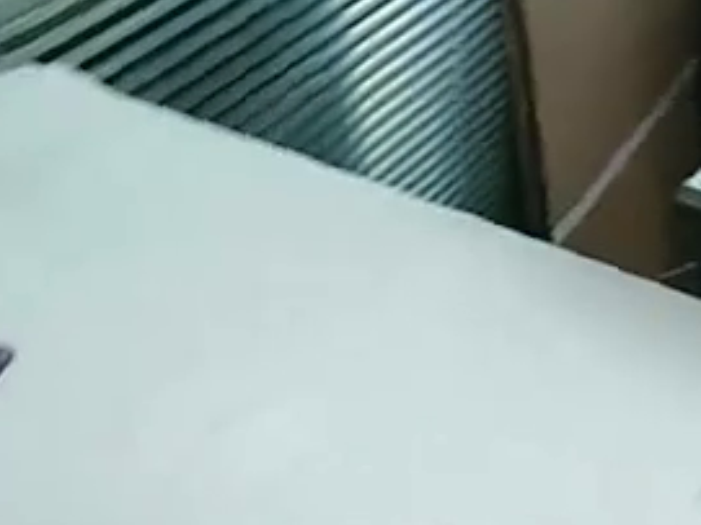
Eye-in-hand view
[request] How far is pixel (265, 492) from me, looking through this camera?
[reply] Roughly 53.8 cm
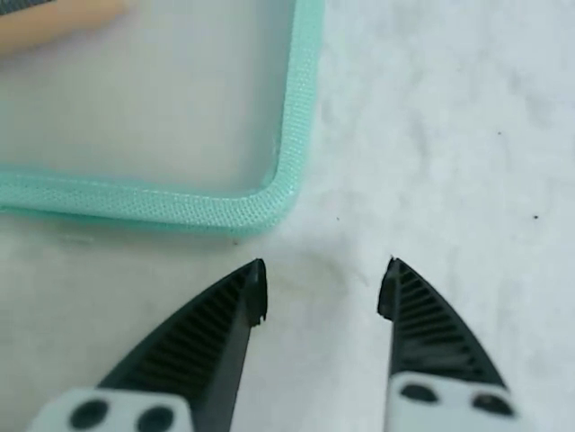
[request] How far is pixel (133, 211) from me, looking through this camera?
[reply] Roughly 13.9 cm
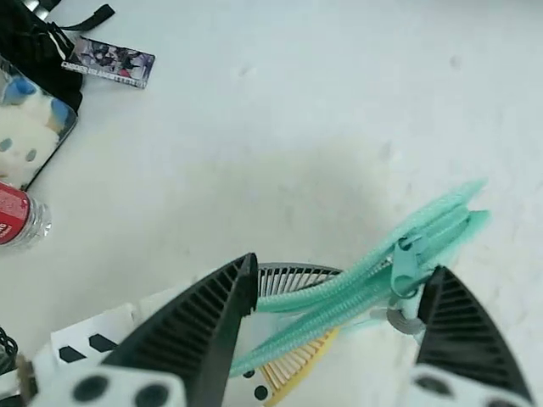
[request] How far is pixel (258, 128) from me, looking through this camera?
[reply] Roughly 40.5 cm
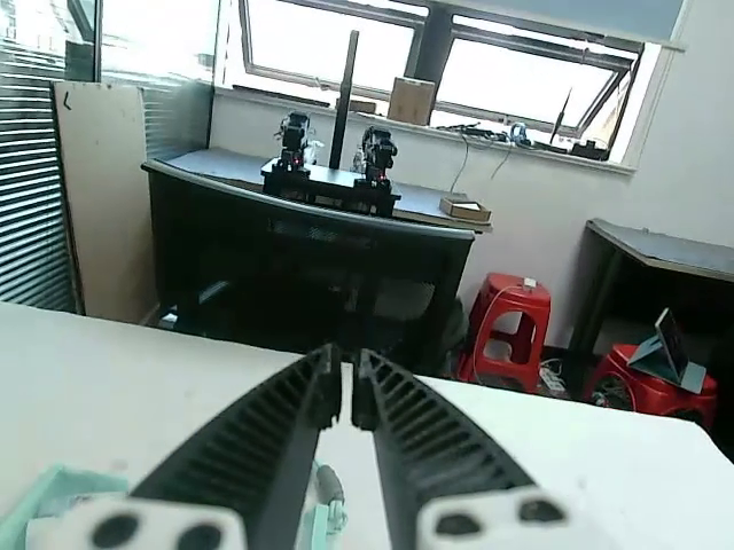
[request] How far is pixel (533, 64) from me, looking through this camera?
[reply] Roughly 207.1 cm
